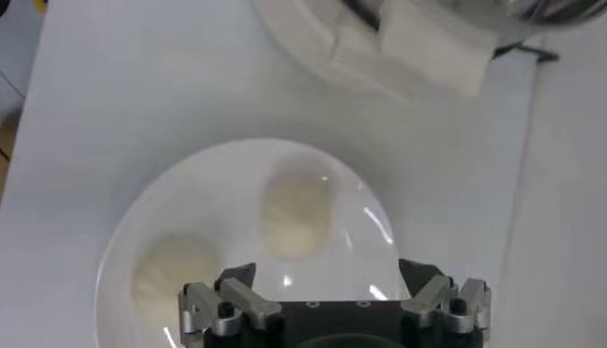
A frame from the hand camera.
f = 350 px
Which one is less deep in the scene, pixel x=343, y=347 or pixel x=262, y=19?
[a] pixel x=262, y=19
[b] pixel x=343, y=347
b

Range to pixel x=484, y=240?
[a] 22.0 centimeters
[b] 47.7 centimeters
b

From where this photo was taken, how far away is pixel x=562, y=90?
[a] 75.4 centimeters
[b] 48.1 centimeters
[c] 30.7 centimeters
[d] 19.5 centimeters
b

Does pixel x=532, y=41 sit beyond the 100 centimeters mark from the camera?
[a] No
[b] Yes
a

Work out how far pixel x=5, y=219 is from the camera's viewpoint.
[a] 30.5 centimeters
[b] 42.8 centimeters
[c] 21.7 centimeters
a

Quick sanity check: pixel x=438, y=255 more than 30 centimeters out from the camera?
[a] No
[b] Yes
b

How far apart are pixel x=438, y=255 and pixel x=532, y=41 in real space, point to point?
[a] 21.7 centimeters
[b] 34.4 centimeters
b

